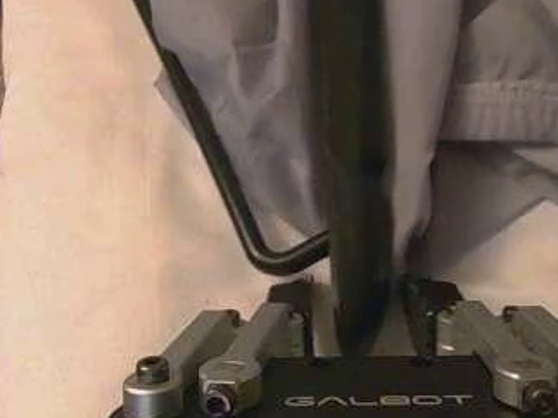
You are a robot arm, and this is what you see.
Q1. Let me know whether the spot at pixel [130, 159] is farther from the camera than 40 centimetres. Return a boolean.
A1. False

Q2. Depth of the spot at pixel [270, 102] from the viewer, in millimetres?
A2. Around 218 millimetres.

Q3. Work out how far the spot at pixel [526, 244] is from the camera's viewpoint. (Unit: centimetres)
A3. Around 21.2 centimetres.

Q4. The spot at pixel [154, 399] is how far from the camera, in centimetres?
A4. Around 13.5 centimetres.

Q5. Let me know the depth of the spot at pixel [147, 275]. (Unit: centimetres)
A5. Around 23.9 centimetres.

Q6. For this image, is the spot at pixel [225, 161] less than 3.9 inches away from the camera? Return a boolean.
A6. False

